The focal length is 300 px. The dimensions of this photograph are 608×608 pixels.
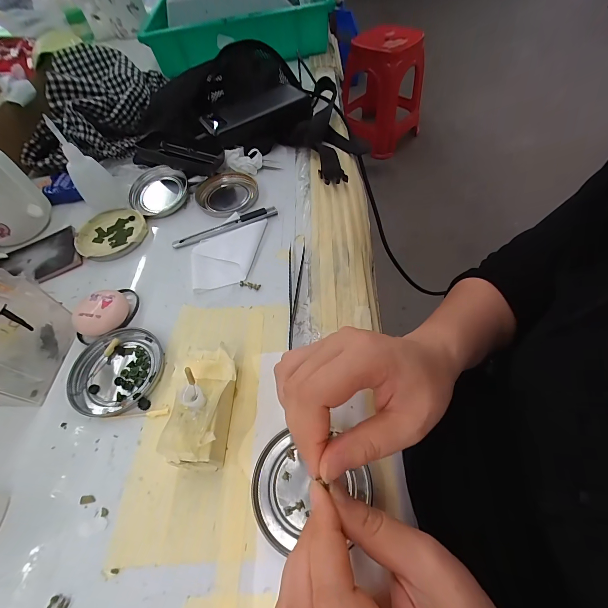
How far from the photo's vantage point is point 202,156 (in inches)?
16.12

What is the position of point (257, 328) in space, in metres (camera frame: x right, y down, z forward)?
(-0.044, 0.023, 0.284)

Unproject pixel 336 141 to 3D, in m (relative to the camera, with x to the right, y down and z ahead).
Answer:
(0.047, -0.238, 0.443)

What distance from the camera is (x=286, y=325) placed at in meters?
0.285

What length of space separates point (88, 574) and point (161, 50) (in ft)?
2.534

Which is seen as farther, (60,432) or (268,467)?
(60,432)

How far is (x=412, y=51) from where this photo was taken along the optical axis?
57.44 inches

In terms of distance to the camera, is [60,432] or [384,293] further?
[384,293]

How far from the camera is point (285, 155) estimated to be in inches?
17.12

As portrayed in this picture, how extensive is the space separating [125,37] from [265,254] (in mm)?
905

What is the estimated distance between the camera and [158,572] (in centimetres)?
19.4

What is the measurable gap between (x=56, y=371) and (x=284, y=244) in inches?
9.84

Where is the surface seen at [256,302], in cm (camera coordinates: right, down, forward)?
(-4.8, -0.2, 30.1)

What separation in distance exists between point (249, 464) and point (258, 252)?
0.686ft

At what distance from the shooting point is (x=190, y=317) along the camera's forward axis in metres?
0.295

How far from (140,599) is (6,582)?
93 millimetres

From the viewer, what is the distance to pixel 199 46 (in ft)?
1.883

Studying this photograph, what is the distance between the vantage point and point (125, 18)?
29.84 inches

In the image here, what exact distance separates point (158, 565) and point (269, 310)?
201mm

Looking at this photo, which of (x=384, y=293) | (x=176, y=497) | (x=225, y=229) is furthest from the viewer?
(x=384, y=293)

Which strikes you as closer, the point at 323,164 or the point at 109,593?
the point at 109,593

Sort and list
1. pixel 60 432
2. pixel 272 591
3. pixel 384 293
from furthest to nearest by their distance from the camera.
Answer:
pixel 384 293
pixel 60 432
pixel 272 591

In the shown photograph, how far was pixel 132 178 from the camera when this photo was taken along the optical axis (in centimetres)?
41.1
